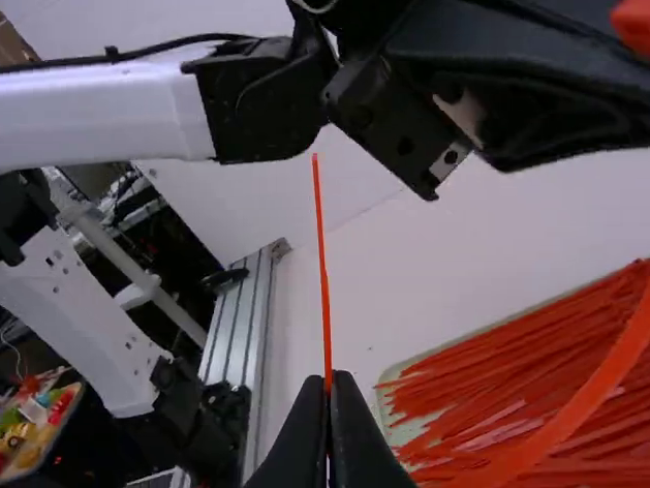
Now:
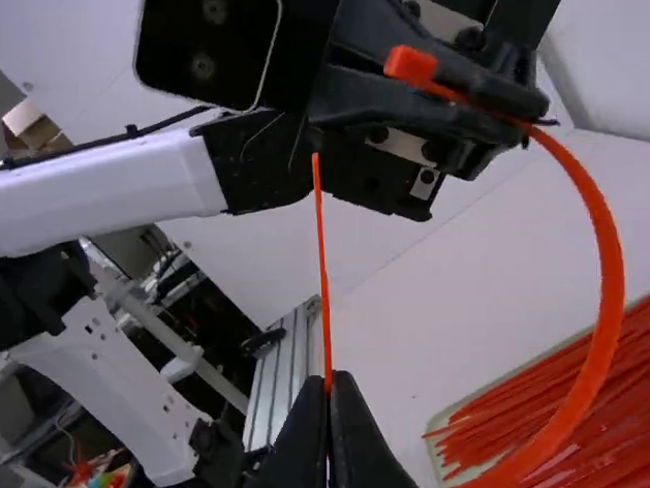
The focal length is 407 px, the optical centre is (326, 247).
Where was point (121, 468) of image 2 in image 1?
[70, 386]
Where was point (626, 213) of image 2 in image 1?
[592, 198]
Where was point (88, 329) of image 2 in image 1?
[49, 261]
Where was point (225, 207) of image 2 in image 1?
[213, 154]
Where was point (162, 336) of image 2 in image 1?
[118, 261]
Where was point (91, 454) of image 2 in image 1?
[39, 369]
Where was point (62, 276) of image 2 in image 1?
[21, 203]
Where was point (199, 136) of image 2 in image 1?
[193, 75]
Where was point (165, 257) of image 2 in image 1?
[125, 178]
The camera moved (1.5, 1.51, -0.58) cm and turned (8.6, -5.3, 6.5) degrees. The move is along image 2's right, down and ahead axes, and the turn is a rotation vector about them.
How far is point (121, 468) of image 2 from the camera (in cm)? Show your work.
In image 1: (70, 386)
Lens distortion: small
Without the rotation = (70, 386) rotated by (-8.6, 5.3, -6.5) degrees = (125, 476)
Parallax in y = 476 - 468 = 8 px, too small to triangulate
Depth ≈ 125.0 cm
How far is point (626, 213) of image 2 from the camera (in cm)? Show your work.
In image 1: (592, 198)
Lens distortion: small
Without the rotation = (592, 198) rotated by (-8.6, 5.3, -6.5) degrees = (641, 224)
Parallax in x = 641 - 626 = 15 px
Pixels from centre = 641 - 326 = 315 px
Depth = (focal length × move right - pixels from centre × move ahead) / parallax = (407 × 1.5 - 315 × (-0.58)) / 15 = (610.5 - (-182.7)) / 15 = 793.2 / 15 = 52.9 cm
